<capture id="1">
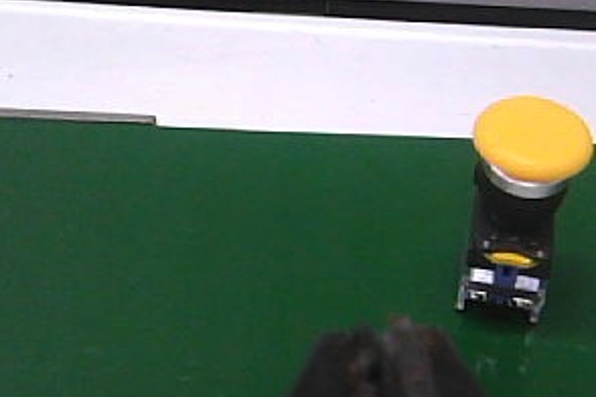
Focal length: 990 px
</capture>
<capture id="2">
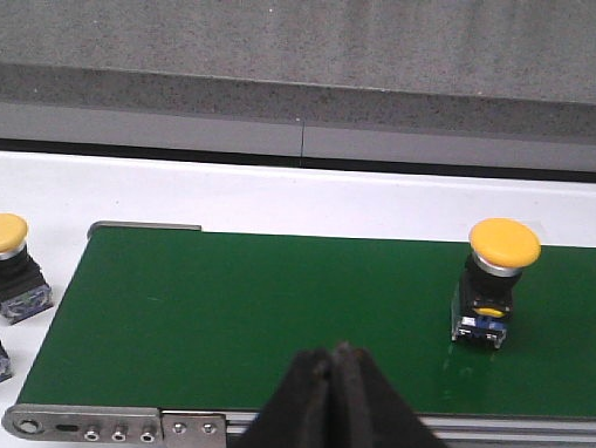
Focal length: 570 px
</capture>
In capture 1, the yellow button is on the right.
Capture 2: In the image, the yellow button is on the right.
